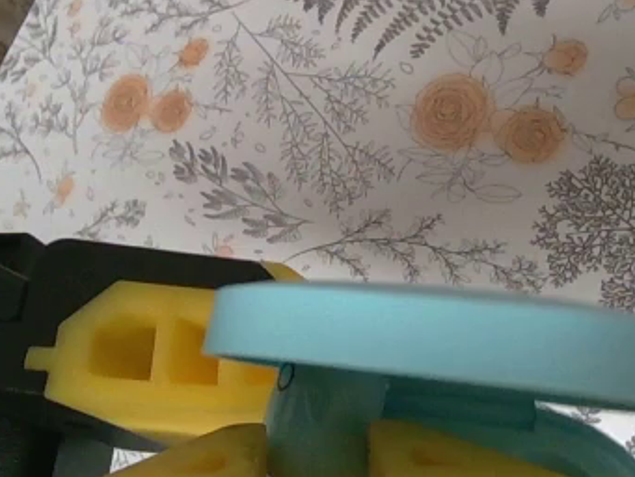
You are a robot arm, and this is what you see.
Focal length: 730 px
If this photo were flipped top-to-bottom, on which side of centre would the lid @ (453, 343) be: left or right? Right
If this photo were printed as a transparency, would the lid @ (453, 343) appear on the left or right when viewed face-down? Left
